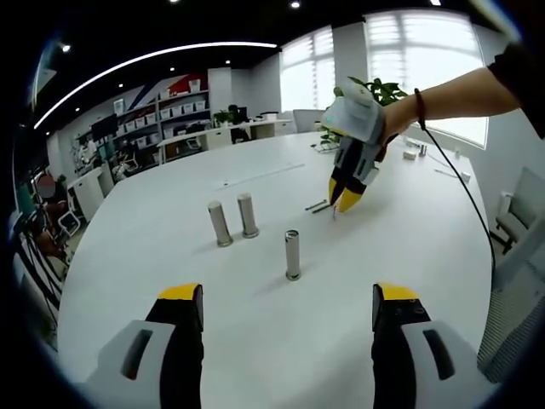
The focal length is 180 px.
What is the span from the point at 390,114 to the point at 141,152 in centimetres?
533.3

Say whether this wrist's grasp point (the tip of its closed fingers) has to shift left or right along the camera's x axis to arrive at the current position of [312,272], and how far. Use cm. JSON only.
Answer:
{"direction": "right", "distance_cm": 3.2}

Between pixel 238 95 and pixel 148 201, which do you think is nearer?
pixel 148 201

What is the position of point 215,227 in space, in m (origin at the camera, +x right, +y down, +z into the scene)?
(-0.095, 0.027, 0.237)

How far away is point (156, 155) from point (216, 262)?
5.076 metres

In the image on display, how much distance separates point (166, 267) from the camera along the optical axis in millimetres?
210

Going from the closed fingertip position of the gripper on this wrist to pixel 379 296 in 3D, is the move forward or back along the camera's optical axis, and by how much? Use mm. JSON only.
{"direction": "back", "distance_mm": 30}

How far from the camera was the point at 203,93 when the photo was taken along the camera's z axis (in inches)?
155.21

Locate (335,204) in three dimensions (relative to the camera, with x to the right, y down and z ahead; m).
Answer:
(0.101, -0.007, 0.339)

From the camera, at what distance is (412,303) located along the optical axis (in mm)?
69

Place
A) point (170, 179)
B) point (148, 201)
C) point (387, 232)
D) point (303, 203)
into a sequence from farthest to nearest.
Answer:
point (170, 179) → point (148, 201) → point (303, 203) → point (387, 232)

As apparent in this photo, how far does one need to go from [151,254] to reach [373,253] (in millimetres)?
341

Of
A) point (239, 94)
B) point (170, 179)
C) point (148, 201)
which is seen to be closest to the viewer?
point (148, 201)

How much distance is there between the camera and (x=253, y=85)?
4682 mm

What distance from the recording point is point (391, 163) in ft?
1.928

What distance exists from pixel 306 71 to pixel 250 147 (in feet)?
11.096

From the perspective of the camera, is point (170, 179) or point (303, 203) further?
point (170, 179)

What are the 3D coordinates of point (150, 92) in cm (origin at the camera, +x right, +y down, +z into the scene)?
(-368.8, -318.9, 318.3)

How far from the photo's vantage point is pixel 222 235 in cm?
24.5

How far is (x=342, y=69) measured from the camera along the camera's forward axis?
2.201 m

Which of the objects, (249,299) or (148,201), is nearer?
(249,299)

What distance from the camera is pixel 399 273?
0.601ft

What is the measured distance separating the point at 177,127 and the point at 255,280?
17.024 feet

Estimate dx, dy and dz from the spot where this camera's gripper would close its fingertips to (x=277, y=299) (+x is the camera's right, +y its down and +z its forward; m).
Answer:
(-0.010, 0.039, 0.059)

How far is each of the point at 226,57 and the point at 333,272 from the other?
19.003 ft

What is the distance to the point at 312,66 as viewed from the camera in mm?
2792

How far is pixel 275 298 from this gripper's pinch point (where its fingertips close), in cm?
7.3
